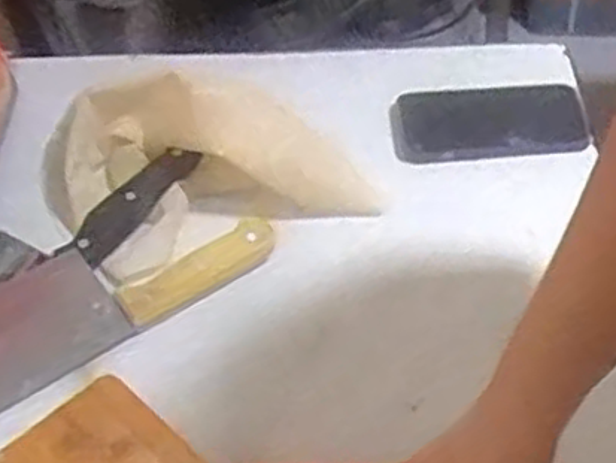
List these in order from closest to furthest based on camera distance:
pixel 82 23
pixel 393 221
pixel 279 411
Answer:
pixel 279 411 → pixel 393 221 → pixel 82 23

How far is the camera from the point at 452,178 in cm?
71.1

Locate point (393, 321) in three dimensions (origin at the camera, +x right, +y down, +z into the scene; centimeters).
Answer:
(5.8, 6.1, 62.9)

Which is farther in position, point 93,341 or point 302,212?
point 302,212

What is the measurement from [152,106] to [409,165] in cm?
19.5

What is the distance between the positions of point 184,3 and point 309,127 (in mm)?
548

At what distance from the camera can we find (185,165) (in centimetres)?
70.1

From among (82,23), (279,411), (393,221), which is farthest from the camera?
(82,23)

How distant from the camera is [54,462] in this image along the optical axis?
537mm

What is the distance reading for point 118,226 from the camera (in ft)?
2.23

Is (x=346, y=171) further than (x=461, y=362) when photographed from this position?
Yes

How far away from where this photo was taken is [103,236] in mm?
674

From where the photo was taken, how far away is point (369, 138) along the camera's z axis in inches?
28.78

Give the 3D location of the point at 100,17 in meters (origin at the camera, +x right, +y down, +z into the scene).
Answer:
(-0.244, -0.255, 1.162)

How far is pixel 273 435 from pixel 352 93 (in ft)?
1.00

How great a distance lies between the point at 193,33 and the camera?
4.141ft

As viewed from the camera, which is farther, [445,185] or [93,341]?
[445,185]

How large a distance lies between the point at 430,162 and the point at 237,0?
24.21 inches

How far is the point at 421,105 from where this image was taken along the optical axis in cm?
74.7

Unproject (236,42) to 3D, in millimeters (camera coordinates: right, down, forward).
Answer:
(-96, -258, 1311)

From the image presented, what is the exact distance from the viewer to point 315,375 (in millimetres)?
606

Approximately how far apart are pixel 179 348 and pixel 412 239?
182 mm

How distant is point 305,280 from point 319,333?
1.79 inches
